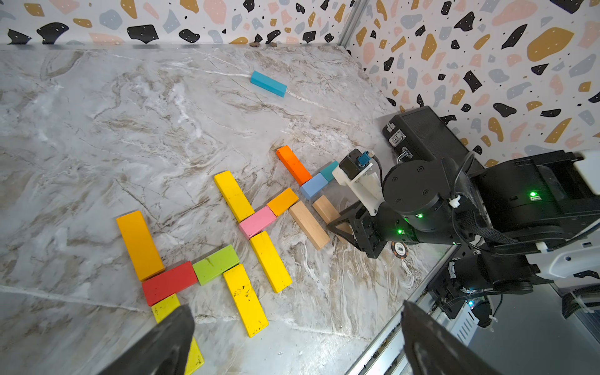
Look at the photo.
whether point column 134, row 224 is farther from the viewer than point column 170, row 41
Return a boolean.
false

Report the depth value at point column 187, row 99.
around 441 mm

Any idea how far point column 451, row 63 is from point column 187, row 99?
around 716 mm

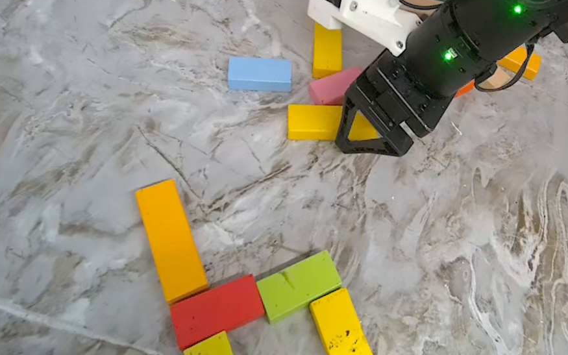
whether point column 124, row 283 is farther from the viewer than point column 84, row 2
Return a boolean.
false

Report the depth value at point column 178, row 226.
around 374 mm

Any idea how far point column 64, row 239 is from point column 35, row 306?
around 46 mm

